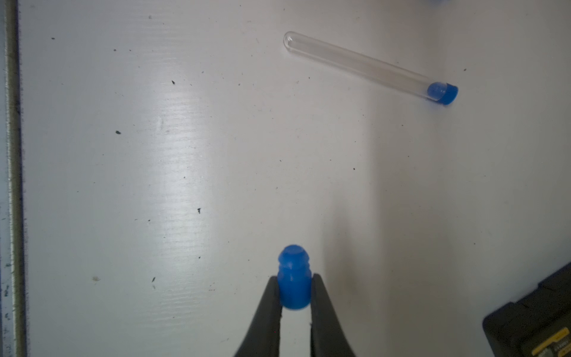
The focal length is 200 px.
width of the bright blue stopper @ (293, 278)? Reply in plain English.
Roughly 1.5cm.
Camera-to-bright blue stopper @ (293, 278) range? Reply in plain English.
About 8.6cm.
